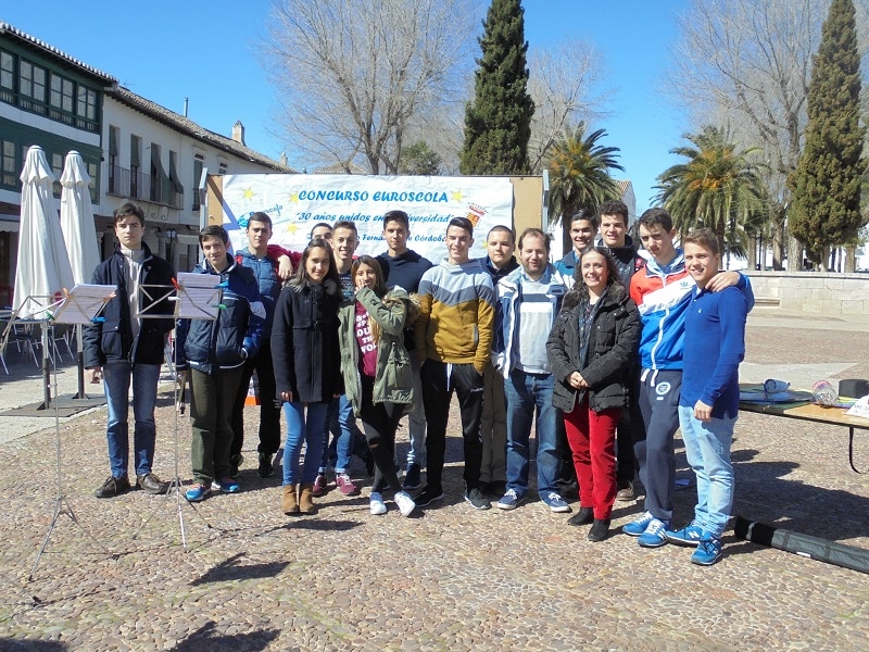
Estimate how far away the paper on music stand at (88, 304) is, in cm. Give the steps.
Endpoints: (53, 322), (115, 286)
True size ≈ 38.9 cm
Size in pixels = √((115 − 53)² + (322 − 286)²) = 72 px
Focal length ≈ 770 px
Depth = focal length × true size ÷ size in pixels = 770 × 38.9 ÷ 72 = 416.0 cm
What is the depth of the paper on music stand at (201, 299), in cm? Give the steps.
Endpoints: (177, 294), (222, 294)
True size ≈ 26.4 cm
Size in pixels = 222 − 177 = 45 px
Depth = focal length × true size ÷ size in pixels = 770 × 26.4 ÷ 45 = 451.7 cm
